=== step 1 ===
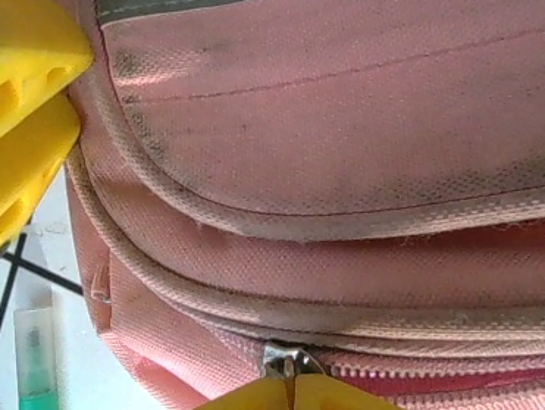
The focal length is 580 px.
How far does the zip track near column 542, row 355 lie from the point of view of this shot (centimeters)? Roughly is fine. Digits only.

11

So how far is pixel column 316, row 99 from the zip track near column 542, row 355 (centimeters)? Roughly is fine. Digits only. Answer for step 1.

7

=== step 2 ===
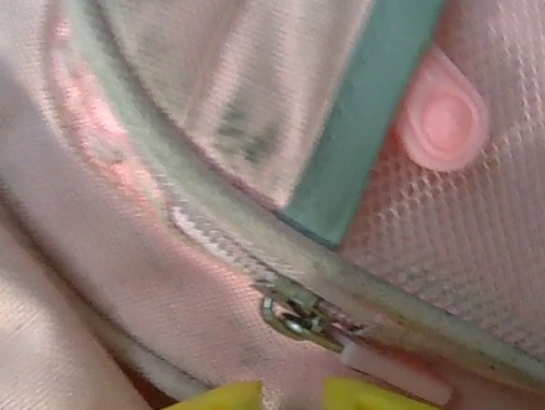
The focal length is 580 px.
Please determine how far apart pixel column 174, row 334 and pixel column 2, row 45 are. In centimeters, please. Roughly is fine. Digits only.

6

